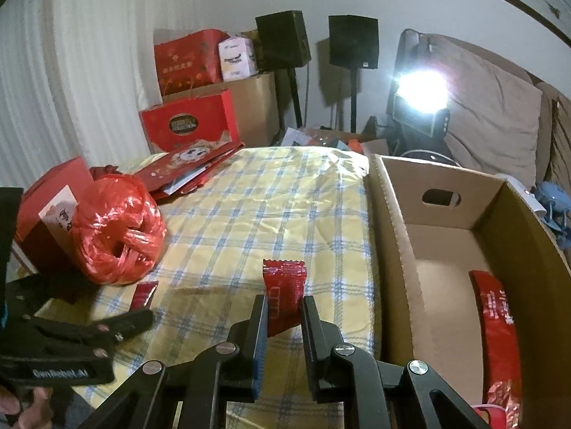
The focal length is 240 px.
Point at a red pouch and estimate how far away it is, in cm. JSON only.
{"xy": [284, 277], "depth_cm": 12.7}
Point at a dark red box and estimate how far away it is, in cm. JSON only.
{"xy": [187, 63], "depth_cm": 60.2}
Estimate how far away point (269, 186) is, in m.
0.306
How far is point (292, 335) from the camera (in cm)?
16.2
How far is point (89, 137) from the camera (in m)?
0.446
